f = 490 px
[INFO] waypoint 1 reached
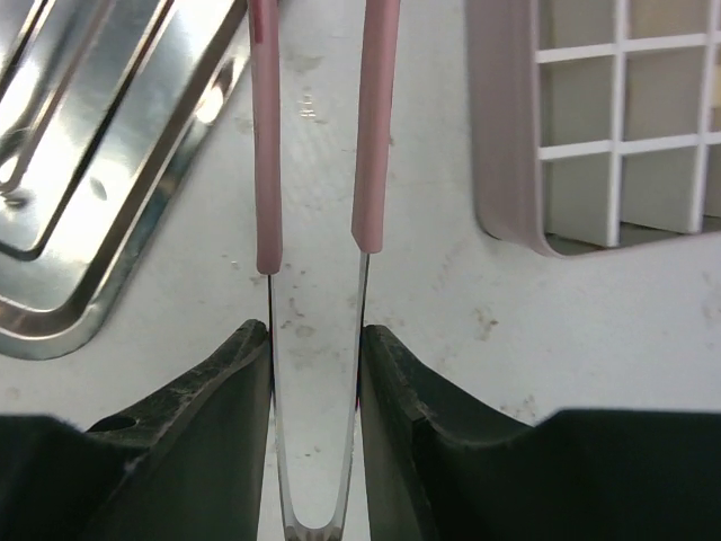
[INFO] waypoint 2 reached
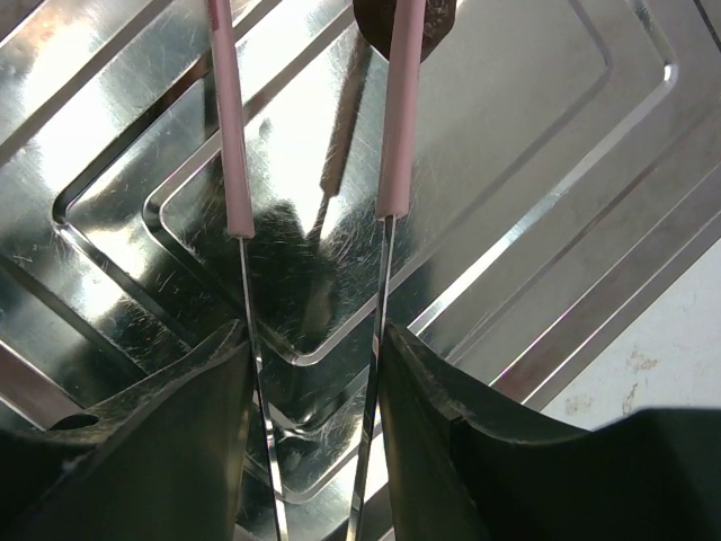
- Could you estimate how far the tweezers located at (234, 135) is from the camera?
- It's 14.7 cm away.
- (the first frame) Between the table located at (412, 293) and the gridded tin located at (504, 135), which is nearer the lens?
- The gridded tin is in front.
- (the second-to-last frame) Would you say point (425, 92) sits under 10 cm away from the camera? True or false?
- False
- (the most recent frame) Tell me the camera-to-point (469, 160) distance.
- I'd estimate 19.5 cm.
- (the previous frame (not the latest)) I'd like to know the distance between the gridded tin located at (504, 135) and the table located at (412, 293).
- That's roughly 9.5 cm.
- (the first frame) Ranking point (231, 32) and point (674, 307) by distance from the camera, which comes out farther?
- Point (674, 307), it's more distant.
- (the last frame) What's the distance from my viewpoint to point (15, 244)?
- Somewhere near 15.7 cm.
